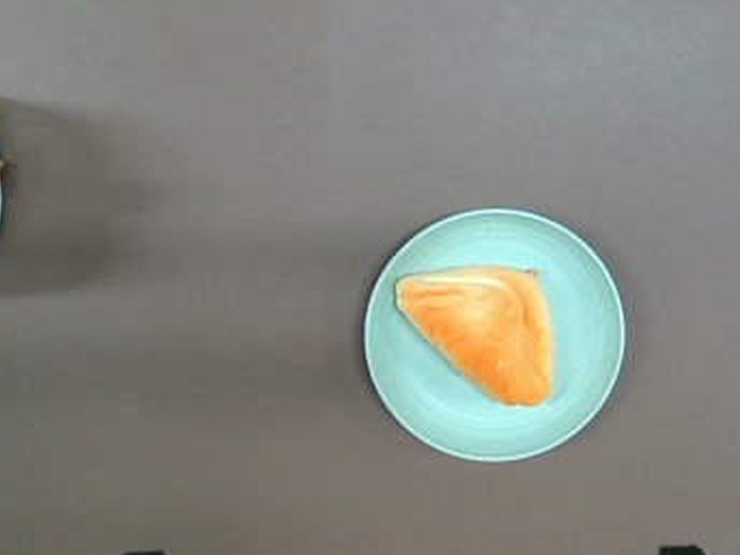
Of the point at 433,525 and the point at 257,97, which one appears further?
the point at 433,525

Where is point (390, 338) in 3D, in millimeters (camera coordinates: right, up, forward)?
(17, -48, 653)

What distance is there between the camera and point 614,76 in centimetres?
60.7

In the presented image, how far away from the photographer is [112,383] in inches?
27.20

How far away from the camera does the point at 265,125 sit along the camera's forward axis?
2.099 ft

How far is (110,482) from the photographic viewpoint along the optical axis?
70.7 cm

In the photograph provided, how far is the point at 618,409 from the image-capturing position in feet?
2.15

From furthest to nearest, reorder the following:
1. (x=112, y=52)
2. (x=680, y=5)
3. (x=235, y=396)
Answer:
(x=235, y=396), (x=112, y=52), (x=680, y=5)

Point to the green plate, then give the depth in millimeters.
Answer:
(592, 386), 640 millimeters

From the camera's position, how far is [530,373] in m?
0.63

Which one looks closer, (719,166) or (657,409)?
(719,166)

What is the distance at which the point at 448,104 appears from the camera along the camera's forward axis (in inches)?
24.53

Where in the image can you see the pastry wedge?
(485, 334)

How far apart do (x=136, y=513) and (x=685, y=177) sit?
518mm

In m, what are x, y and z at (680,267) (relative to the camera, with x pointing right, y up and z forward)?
(0.244, 0.008, 0.629)

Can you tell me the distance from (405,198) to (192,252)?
6.72 inches

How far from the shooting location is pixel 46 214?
66.9cm

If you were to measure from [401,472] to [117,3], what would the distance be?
16.62 inches

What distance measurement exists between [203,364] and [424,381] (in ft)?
0.58
